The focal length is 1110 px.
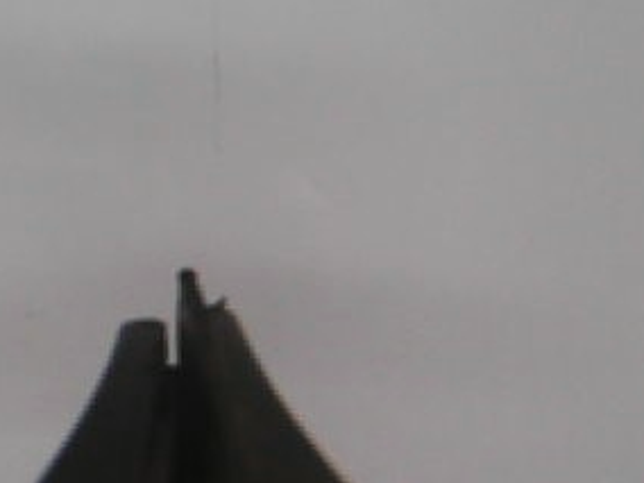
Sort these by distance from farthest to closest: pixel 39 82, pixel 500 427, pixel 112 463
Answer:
pixel 500 427 → pixel 39 82 → pixel 112 463

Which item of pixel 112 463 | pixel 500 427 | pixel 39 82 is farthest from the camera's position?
pixel 500 427

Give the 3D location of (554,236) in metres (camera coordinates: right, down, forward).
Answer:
(0.061, -0.002, 0.314)

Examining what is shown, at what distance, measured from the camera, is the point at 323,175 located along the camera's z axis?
0.997ft

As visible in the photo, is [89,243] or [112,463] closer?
[112,463]

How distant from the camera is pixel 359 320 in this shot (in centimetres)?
31.5

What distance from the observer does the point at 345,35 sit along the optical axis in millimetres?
298

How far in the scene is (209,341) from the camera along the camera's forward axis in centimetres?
10.8

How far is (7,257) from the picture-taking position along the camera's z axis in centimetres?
30.4

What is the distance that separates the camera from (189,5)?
0.962 feet

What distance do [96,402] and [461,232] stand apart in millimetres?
223

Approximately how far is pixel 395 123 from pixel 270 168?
35mm

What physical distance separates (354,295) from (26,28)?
11.5 centimetres

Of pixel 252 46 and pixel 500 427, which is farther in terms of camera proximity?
pixel 500 427

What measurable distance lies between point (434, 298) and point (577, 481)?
0.212 ft

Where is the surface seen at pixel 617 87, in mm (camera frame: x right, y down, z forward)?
(77, -41, 307)

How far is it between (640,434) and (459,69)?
0.111 meters

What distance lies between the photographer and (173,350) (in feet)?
0.414

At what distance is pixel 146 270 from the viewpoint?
307mm

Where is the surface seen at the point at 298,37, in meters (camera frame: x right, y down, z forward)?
(-0.006, -0.054, 0.297)

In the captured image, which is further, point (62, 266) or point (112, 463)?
point (62, 266)

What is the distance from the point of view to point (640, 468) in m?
0.332

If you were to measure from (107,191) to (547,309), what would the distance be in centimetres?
12.3
